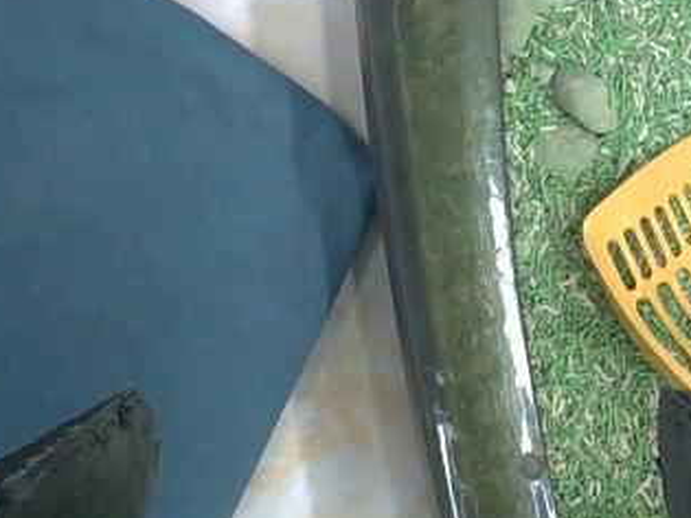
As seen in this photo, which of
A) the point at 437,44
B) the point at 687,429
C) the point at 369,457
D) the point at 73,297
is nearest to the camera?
the point at 687,429

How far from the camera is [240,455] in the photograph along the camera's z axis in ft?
0.969

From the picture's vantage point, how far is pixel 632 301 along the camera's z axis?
0.319 m

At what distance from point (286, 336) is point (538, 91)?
135 mm

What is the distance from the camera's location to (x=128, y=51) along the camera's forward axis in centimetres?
30.8

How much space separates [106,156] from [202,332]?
0.224 feet

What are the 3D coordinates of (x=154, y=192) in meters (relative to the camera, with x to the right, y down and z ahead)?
(-0.066, -0.023, 0.304)

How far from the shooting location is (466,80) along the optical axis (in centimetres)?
25.7

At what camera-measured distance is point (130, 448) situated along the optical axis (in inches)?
5.46

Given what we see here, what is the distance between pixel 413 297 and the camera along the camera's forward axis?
0.274m

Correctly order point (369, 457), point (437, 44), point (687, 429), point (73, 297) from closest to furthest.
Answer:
1. point (687, 429)
2. point (437, 44)
3. point (73, 297)
4. point (369, 457)

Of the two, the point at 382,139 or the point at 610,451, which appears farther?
the point at 610,451

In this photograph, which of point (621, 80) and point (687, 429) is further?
point (621, 80)

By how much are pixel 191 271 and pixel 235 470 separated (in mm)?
71

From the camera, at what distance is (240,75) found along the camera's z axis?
322 millimetres

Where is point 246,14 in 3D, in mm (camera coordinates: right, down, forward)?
(-39, -98, 353)

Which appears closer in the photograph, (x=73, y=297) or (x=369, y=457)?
(x=73, y=297)

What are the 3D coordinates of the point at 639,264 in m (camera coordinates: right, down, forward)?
(0.114, 0.002, 0.326)

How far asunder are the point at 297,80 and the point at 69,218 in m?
0.109

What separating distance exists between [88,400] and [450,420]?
4.81 inches

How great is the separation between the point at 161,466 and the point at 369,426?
0.082 m

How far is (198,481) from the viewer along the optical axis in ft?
0.955

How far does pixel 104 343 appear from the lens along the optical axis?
0.966 feet
